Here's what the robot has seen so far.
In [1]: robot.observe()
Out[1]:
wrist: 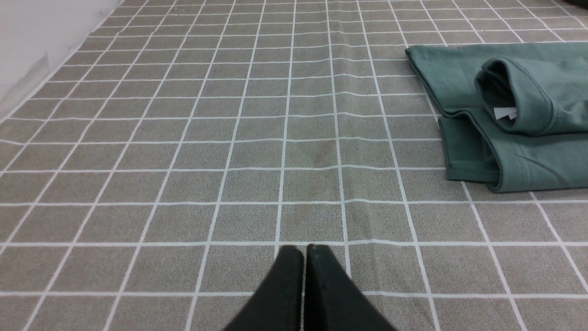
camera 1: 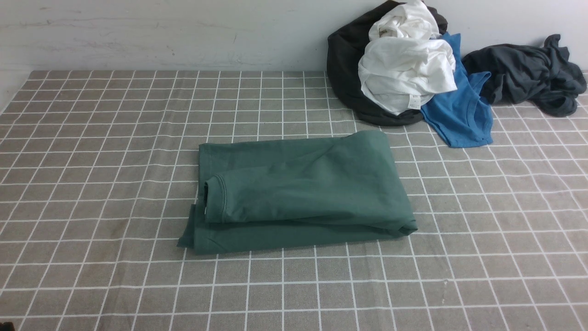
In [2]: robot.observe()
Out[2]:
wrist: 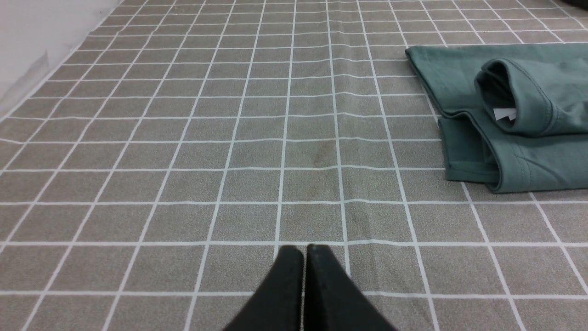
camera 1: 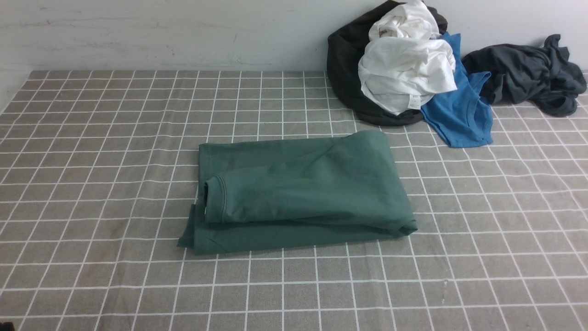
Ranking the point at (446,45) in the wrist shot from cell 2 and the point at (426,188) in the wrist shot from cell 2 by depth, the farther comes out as the point at (446,45) in the wrist shot from cell 2.
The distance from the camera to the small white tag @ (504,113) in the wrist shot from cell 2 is 32.7 cm.
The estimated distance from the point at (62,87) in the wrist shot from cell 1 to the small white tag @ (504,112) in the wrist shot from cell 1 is 44.6 cm.
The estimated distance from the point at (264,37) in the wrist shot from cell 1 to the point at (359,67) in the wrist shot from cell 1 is 14.6 cm.
